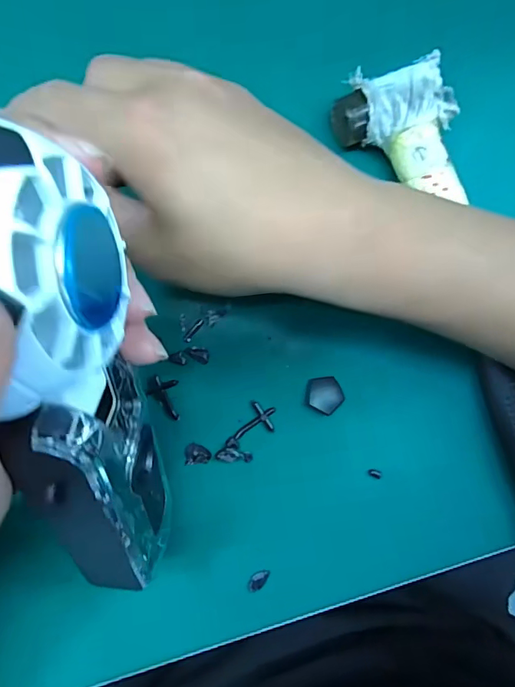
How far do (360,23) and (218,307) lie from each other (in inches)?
15.44

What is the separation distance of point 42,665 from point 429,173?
11.51 inches

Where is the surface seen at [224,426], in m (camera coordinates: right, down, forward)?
(-0.016, 0.042, 0.228)

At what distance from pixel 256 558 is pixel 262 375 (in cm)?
9.3

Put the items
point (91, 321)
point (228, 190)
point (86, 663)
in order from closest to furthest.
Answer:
1. point (91, 321)
2. point (228, 190)
3. point (86, 663)

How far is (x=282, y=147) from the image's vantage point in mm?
165

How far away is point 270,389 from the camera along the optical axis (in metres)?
0.233

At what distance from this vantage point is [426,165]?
0.724 feet

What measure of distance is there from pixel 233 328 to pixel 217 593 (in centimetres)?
13.3

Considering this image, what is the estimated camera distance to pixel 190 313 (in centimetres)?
22.8

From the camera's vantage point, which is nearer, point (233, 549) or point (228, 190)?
point (228, 190)

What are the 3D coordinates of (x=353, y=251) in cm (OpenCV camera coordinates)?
(3.5, -3.3, 16.4)

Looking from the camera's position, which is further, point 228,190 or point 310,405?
point 310,405

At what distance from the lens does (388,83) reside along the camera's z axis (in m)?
0.217

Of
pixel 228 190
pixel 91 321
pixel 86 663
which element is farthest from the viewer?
pixel 86 663

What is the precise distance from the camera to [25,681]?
20.2cm

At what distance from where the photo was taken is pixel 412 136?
0.219m

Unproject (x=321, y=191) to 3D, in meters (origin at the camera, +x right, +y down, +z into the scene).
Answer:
(0.023, -0.056, 0.166)

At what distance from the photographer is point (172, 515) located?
222 millimetres

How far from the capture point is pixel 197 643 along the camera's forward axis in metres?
0.227

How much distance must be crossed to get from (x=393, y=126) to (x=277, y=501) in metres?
0.195

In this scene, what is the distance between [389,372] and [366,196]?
0.337 feet
